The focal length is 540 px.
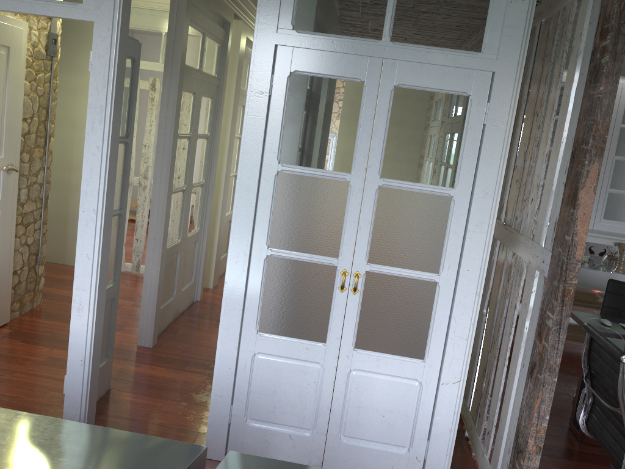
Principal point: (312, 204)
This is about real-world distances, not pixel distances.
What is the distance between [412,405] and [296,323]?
726 mm

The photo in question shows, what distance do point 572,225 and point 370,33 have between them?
125 centimetres

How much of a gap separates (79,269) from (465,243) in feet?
6.49

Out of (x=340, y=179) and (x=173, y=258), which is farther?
(x=173, y=258)

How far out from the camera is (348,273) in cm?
270

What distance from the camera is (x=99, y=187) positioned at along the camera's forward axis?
277cm

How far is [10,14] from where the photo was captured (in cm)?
376

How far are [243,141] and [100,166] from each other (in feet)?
2.47

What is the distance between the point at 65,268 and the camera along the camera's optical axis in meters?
5.76

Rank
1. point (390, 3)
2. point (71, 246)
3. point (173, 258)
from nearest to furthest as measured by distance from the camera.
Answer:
point (390, 3) < point (173, 258) < point (71, 246)

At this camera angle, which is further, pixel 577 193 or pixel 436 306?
pixel 436 306

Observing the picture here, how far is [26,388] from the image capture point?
334 centimetres

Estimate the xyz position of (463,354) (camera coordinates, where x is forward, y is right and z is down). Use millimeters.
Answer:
(2682, 750, 745)

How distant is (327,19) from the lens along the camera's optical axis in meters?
2.58

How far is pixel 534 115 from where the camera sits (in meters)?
3.11

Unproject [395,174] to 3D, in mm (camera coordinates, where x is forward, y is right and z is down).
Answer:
(2635, 403, -143)

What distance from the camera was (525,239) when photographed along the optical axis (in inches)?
114

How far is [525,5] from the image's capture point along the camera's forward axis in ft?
8.06

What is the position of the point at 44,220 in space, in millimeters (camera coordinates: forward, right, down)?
(4549, -2253, 139)

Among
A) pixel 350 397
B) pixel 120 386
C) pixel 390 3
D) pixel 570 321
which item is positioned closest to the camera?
pixel 390 3

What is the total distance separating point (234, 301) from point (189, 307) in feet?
8.22

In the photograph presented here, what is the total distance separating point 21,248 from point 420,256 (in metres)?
3.26

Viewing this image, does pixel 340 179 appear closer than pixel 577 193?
No
